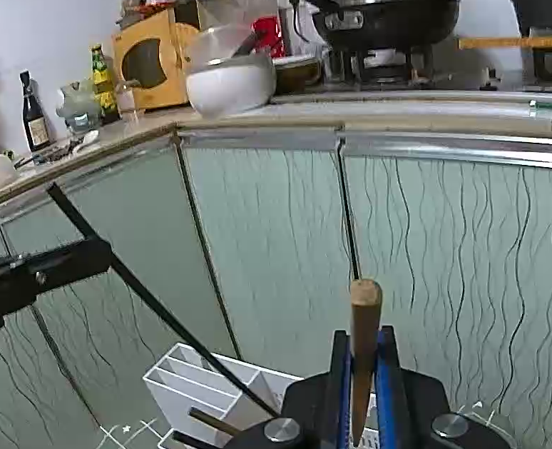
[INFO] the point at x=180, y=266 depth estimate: 104 centimeters.
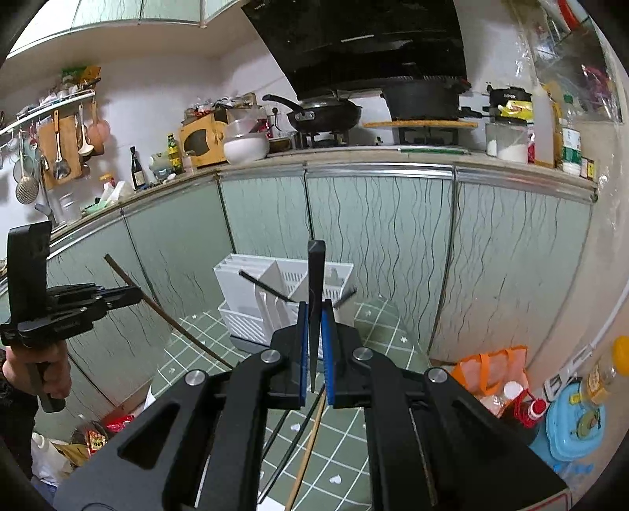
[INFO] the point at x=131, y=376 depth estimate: 67 centimeters.
